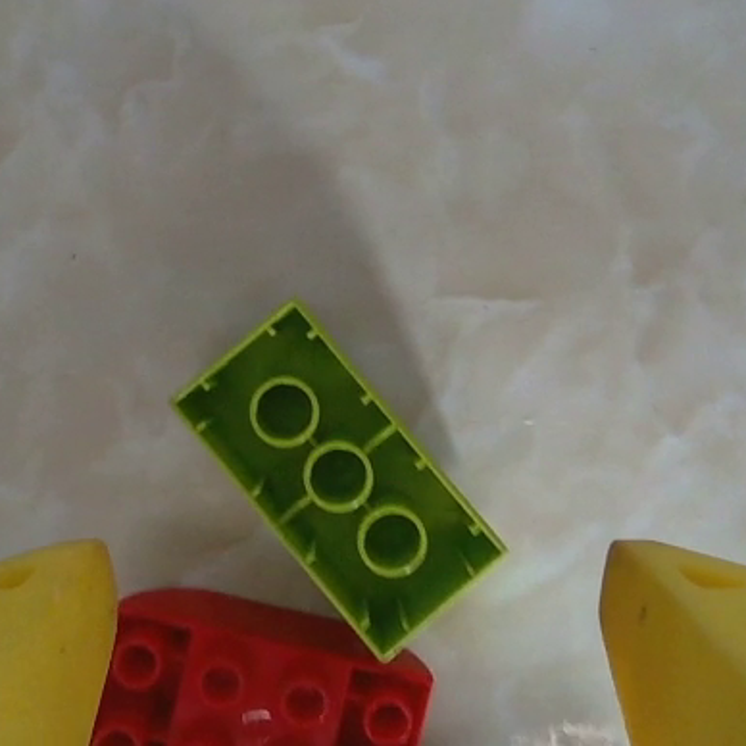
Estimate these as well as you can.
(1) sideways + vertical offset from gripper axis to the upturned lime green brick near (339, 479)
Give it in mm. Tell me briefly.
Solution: Go 4 millimetres left and 25 millimetres down.
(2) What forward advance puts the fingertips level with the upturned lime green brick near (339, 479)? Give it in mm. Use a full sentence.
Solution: The fingertips would come level with the upturned lime green brick near (339, 479) after a forward move of 49 millimetres.
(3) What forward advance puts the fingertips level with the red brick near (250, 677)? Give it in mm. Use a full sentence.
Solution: The fingertips would come level with the red brick near (250, 677) after a forward move of 28 millimetres.
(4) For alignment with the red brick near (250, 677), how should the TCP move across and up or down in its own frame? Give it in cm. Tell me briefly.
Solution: Go 2.0 centimetres left and 5.5 centimetres down.
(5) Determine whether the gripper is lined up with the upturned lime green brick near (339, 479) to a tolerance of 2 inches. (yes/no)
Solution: yes
